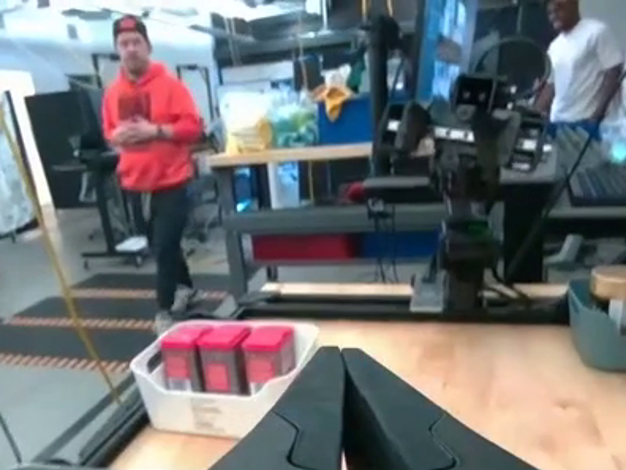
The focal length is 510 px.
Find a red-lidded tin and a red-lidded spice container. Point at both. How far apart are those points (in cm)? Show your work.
Red-lidded tin: at (267, 347), depth ~ 58.4 cm
Red-lidded spice container: at (218, 345), depth ~ 59.9 cm
Gap in the image plane ~ 5.8 cm
Depth gap = 59.9 - 58.4 = 1.5 cm
Distance = sqrt(gap in the image plane**2 + depth gap**2) = sqrt(5.8**2 + 1.5**2) = 6.0 cm
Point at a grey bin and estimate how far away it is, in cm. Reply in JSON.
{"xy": [612, 353], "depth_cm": 61.0}
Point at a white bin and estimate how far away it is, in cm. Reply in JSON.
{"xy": [204, 413], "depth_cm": 56.0}
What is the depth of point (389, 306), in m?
0.873
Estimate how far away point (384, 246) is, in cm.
259.8
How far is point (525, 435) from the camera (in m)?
0.525
